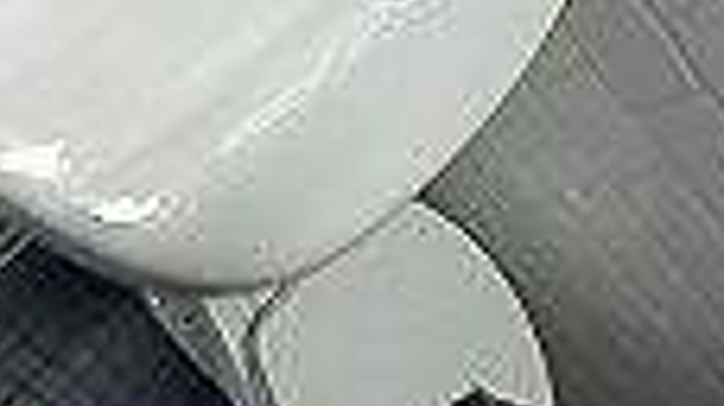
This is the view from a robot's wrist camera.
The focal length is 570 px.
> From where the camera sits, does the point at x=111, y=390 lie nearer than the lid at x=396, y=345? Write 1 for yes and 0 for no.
0
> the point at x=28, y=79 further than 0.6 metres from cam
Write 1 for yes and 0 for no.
0
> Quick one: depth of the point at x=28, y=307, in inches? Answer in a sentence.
Looking through the camera, the point at x=28, y=307 is about 35.9 inches away.
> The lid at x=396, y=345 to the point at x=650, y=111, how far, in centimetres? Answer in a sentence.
The direct distance between the lid at x=396, y=345 and the point at x=650, y=111 works out to 38.1 centimetres.
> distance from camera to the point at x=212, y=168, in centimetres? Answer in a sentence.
Measured from the camera, the point at x=212, y=168 is 27.9 centimetres away.
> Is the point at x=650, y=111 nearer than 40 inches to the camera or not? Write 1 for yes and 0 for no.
1
